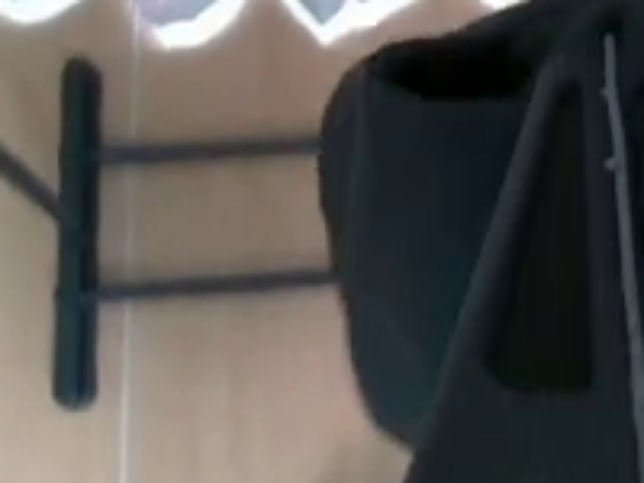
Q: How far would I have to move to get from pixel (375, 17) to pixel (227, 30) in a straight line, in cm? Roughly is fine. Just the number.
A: 19
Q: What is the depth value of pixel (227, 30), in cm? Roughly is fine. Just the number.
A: 137
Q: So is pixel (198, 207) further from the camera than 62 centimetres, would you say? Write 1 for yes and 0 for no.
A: 1
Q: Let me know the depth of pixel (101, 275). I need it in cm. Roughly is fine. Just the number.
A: 131
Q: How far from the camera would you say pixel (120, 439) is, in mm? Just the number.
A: 1270
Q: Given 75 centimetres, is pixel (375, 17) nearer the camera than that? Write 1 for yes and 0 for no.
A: 0
